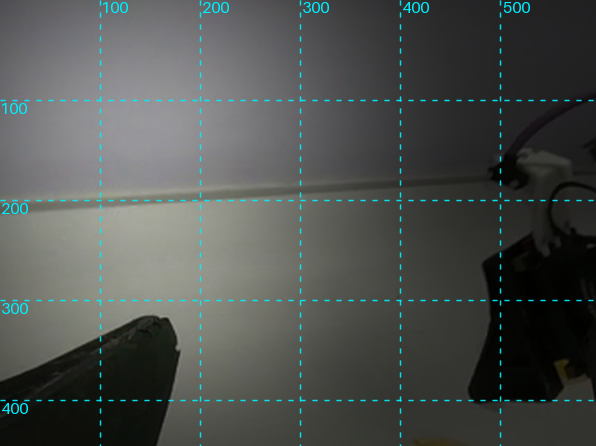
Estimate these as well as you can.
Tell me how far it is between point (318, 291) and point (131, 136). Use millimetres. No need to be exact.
approximately 261 millimeters
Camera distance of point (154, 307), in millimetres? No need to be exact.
approximately 642 millimeters
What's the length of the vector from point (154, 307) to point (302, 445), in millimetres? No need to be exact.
approximately 189 millimeters
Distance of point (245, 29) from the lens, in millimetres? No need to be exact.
approximately 745 millimeters
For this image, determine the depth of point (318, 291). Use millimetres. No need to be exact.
approximately 695 millimeters
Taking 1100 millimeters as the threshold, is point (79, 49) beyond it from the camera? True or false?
false
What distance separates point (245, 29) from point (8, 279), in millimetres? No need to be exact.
approximately 332 millimeters
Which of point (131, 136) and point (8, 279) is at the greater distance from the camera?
point (131, 136)
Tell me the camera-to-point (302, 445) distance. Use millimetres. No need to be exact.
approximately 543 millimeters
